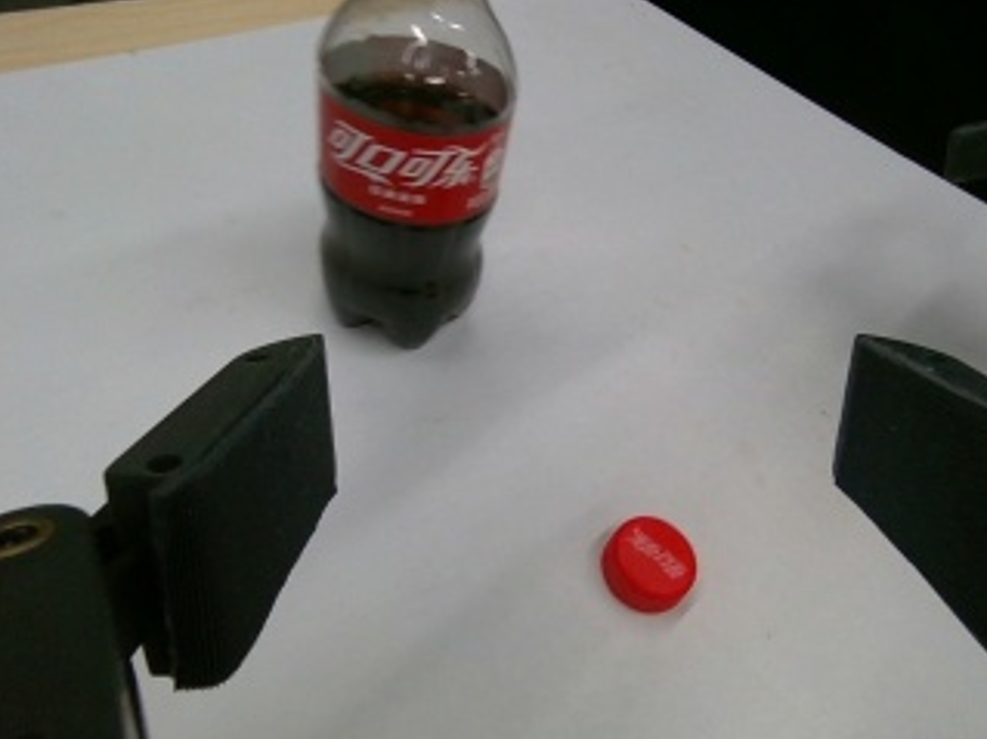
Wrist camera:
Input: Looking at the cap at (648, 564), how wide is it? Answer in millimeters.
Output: The true width of the cap at (648, 564) is 30 millimeters.
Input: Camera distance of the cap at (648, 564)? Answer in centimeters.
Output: Along the camera's viewing axis, the cap at (648, 564) is 21.7 centimeters out.
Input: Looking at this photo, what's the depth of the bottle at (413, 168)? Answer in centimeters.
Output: The bottle at (413, 168) lies at roughly 20.0 centimeters from the camera.
